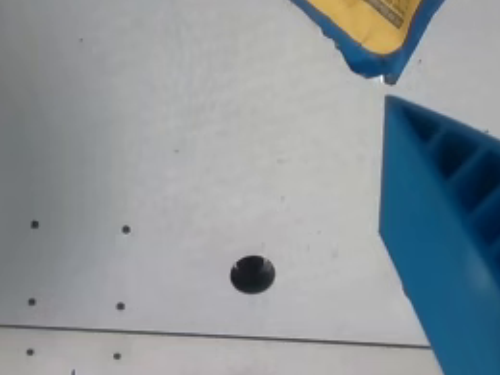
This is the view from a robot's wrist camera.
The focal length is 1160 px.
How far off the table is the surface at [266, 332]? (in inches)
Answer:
approximately 0.0 in
